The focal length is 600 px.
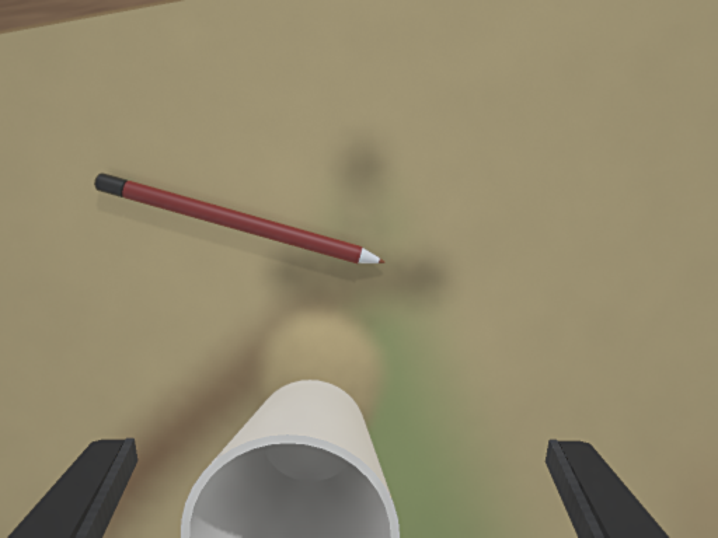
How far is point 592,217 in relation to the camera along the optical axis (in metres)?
0.269

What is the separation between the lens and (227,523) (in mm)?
234

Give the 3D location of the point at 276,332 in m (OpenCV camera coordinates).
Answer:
(-0.038, 0.029, 0.279)

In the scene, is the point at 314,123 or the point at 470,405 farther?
the point at 470,405

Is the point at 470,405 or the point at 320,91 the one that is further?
the point at 470,405

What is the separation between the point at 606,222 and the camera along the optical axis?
270 mm

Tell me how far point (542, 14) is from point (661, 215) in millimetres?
102

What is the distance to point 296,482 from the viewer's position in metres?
0.284

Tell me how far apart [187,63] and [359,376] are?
0.158 m

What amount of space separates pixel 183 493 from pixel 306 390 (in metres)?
0.089

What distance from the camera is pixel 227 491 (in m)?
0.240

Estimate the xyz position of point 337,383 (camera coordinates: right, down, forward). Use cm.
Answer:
(-1.0, 5.3, 28.3)

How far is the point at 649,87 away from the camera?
26.0 centimetres

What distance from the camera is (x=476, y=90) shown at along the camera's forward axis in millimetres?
261

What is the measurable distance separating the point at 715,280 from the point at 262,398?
0.214 m

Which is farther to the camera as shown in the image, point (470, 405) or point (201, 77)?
point (470, 405)

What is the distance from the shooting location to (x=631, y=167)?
0.872 ft
